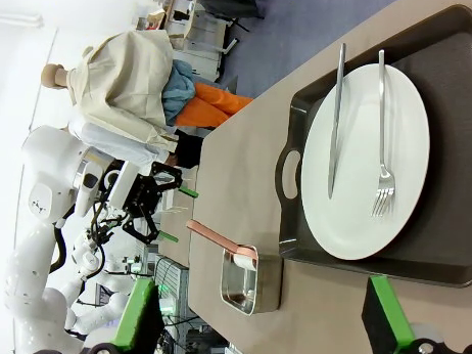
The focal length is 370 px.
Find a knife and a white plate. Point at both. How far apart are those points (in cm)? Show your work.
Knife: pixel (343, 47), depth ~ 50.6 cm
White plate: pixel (343, 226), depth ~ 49.4 cm
Gap in the image plane ~ 25.5 cm
Depth gap = 50.6 - 49.4 = 1.2 cm
Distance = sqrt(gap in the image plane**2 + depth gap**2) = sqrt(25.5**2 + 1.2**2) = 25.5 cm
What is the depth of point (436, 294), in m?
0.357
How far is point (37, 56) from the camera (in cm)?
405.4
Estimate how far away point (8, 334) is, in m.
3.693
